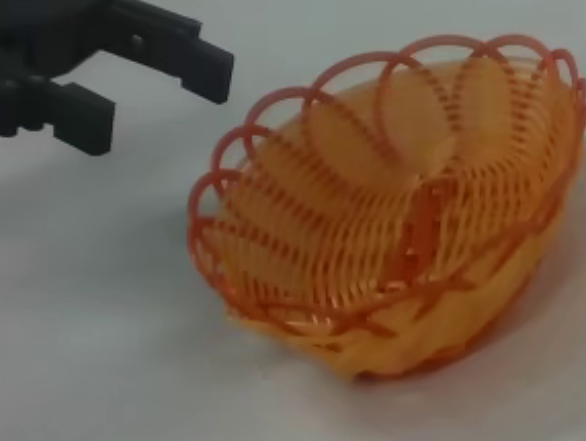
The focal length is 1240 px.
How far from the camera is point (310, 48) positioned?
0.667 meters

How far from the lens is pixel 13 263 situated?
0.540m

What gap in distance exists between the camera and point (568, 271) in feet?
1.341

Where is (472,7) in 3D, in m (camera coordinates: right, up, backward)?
(0.094, 0.112, -0.651)

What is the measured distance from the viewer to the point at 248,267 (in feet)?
1.378

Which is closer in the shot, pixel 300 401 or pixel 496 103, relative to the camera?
pixel 300 401

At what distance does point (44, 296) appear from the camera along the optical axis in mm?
505

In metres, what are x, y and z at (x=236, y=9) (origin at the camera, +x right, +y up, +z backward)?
(-0.033, 0.127, -0.760)

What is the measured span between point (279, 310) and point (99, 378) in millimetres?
92

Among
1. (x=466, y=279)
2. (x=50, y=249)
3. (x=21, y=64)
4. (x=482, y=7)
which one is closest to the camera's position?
(x=466, y=279)

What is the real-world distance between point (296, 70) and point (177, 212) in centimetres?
13.9

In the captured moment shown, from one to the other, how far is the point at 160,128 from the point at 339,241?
0.204 meters

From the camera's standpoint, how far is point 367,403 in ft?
1.248

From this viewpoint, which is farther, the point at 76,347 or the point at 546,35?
the point at 546,35

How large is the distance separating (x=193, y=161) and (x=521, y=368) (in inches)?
9.76

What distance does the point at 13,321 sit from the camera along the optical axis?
49.5 cm

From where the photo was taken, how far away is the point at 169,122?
2.075 ft

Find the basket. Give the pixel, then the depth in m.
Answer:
(396, 206), 0.456 m
